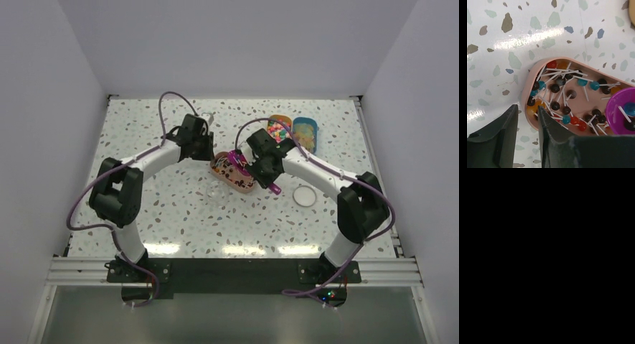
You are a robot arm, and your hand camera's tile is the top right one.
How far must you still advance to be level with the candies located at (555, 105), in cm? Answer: 3.2 cm
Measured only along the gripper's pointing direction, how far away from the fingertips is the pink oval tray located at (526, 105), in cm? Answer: 1.1 cm
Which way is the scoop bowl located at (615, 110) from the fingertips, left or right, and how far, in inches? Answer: 3.3 in right
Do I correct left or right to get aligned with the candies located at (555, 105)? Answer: right
